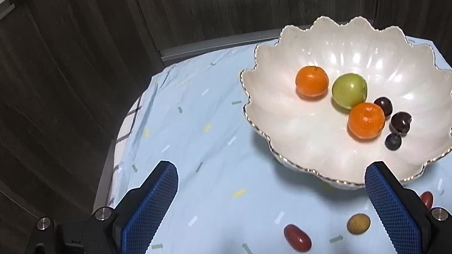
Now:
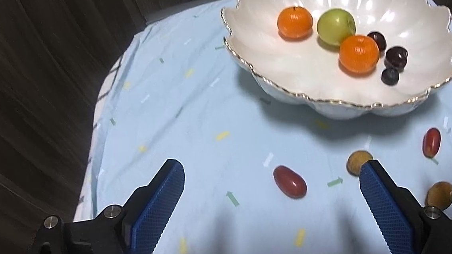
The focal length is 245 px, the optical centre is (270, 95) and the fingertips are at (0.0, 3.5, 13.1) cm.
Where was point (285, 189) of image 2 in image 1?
[293, 244]
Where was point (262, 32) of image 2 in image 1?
[278, 92]
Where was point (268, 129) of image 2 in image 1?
[280, 190]
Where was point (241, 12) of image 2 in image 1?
[258, 73]
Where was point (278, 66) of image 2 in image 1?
[291, 129]
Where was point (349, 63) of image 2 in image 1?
[356, 130]
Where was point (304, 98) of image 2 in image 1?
[314, 173]
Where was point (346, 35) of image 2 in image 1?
[358, 100]
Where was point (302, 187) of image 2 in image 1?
[307, 243]
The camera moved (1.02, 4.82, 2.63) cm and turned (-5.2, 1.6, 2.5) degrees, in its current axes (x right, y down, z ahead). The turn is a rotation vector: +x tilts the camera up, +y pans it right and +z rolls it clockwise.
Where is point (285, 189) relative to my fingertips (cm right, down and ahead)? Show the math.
Match in image 1: (293, 244)
Lens distortion: too large to triangulate
Depth by eye ~ 19.4 cm
Right of the camera ~ 1.3 cm
Down from the camera ~ 7.8 cm
From the fingertips = (right, down, depth) - fingertips = (1.3, 7.8, 19.4) - (0.0, 3.5, 13.1) = (1.3, 4.3, 6.3) cm
Is that point where the fingertips would close? no
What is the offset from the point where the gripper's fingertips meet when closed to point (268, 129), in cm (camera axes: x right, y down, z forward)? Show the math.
Match in image 1: (280, 190)
Lens distortion: too large to triangulate
Depth by eye ~ 24.5 cm
Right of the camera = (x - centre x) * depth / focal length = (268 - 270) * 24.5 / 245 = -0.2 cm
Down from the camera = (y - centre y) * depth / focal length = (129 - 95) * 24.5 / 245 = 3.4 cm
From the fingertips = (right, down, depth) - fingertips = (-0.2, 3.4, 24.5) - (0.0, 3.5, 13.1) = (-0.2, -0.1, 11.4) cm
Is that point where the fingertips would close? no
